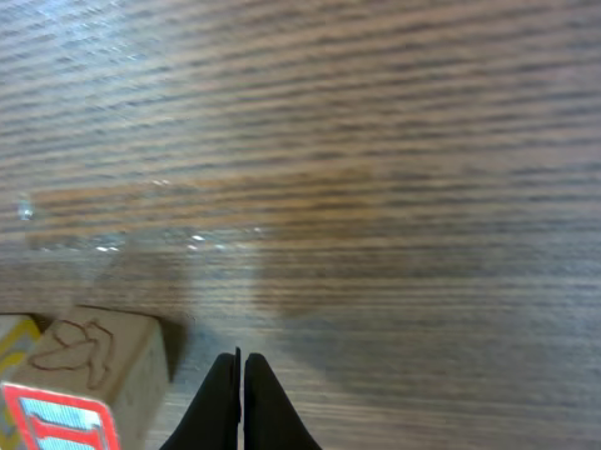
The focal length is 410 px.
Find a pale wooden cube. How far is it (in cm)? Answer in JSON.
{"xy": [85, 389], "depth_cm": 9.2}
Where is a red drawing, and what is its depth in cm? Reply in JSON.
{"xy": [85, 339], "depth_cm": 10.7}
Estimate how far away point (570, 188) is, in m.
0.076
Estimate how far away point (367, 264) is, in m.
0.092
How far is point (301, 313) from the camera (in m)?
0.103
